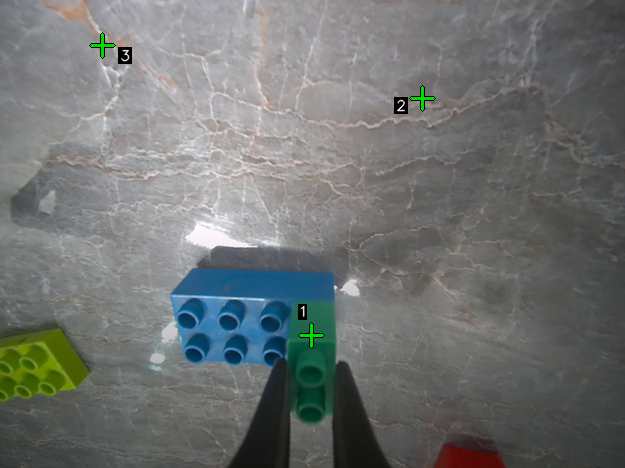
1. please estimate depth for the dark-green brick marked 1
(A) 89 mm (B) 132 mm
(A) 89 mm
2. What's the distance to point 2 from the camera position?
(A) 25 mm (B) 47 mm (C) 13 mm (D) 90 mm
(D) 90 mm
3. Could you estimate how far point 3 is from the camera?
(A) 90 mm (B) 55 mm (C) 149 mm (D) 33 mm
(A) 90 mm
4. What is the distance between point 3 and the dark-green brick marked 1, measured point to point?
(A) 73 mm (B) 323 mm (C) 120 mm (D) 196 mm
(C) 120 mm
